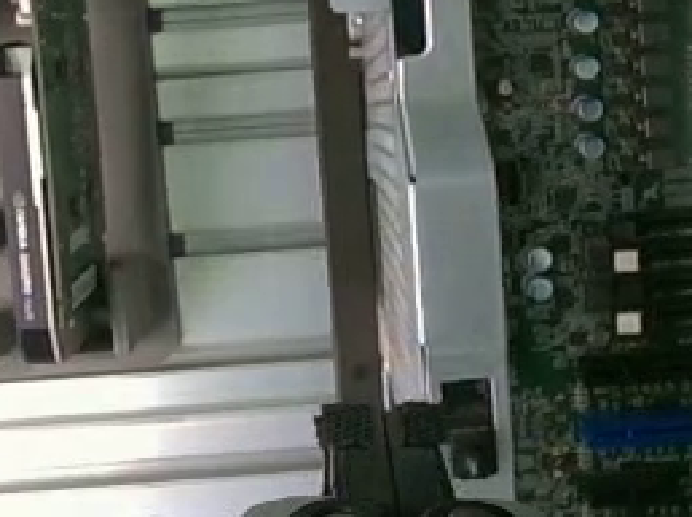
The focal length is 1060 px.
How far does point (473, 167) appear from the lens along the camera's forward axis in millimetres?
205

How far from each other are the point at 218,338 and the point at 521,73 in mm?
140

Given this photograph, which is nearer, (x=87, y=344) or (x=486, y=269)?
(x=486, y=269)

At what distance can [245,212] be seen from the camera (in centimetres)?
37.2

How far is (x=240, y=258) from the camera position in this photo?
14.71 inches

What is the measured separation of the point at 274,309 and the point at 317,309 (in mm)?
15

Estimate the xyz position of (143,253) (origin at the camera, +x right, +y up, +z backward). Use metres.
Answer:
(-0.070, 0.002, -0.365)

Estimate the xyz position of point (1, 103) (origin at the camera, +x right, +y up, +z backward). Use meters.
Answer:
(-0.094, 0.043, -0.284)

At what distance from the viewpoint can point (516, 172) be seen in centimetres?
34.4

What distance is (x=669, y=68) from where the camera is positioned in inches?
13.64

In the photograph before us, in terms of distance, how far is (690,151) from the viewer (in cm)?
35.4

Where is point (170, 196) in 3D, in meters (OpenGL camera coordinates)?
(-0.062, 0.022, -0.371)

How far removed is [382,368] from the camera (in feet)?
1.191

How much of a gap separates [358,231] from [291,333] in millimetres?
48

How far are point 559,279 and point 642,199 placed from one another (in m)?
0.039

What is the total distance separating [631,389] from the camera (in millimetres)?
365

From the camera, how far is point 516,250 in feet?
1.174

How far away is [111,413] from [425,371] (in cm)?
19.9

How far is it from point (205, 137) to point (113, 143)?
0.032 m
